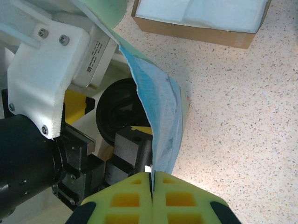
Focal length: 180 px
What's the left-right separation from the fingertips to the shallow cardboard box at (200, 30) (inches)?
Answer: 3.2 in right
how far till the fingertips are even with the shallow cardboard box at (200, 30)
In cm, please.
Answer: 25.7 cm
